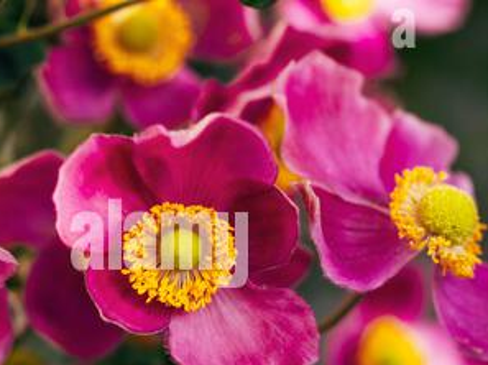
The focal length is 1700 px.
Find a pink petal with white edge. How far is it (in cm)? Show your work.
Pixel: (334, 130)
Endpoints: (306, 56), (365, 203)
Apparent size = √((365 − 306)² + (203 − 56)²) = 158 px
Real size ≈ 2.9 cm
Depth = focal length × real size / apparent size = 1700 × 2.9 / 158 = 31.2 cm
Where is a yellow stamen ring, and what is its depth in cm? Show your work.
Pixel: (437, 219)
Endpoints: (401, 175), (474, 273)
Apparent size = √((474 − 401)² + (273 − 175)²) = 122 px
Real size ≈ 2.3 cm
Depth = focal length × real size / apparent size = 1700 × 2.3 / 122 = 32.0 cm
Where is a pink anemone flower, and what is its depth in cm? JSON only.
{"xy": [196, 257], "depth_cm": 30.5}
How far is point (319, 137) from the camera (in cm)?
31.6
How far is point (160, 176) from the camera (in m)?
0.300
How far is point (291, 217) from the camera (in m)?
0.294
